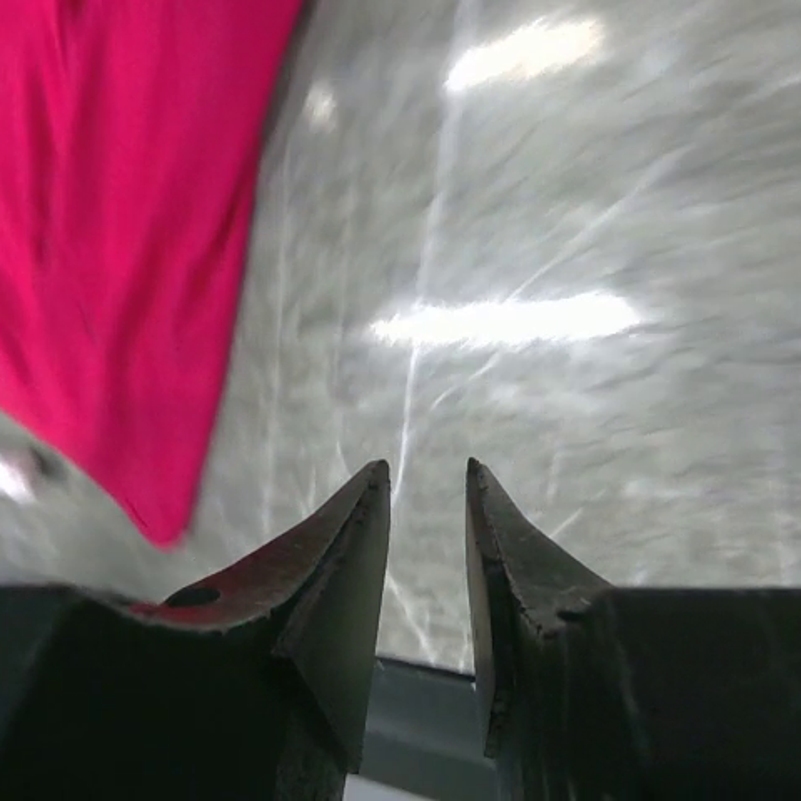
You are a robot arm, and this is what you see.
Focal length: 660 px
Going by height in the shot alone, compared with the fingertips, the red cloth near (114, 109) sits higher.
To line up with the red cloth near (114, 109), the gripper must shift left.
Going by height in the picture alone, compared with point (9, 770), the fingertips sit higher.
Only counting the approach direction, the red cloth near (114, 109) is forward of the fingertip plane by 0.219 m.
